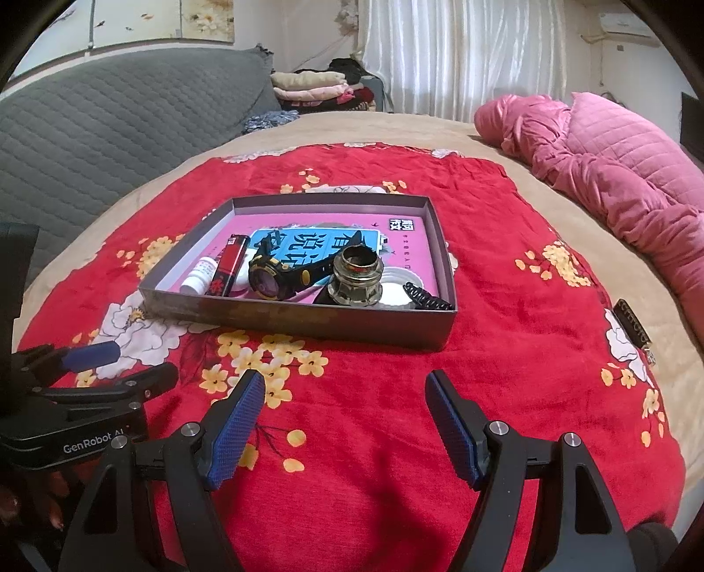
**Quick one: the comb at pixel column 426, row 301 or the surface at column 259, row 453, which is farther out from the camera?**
comb at pixel column 426, row 301

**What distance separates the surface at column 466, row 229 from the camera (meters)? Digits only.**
0.334

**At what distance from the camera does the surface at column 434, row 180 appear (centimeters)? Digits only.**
46.9

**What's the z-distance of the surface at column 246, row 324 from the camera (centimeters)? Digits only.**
21.8

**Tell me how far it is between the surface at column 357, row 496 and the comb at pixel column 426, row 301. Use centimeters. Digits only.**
14.2

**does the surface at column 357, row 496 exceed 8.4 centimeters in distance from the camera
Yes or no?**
yes

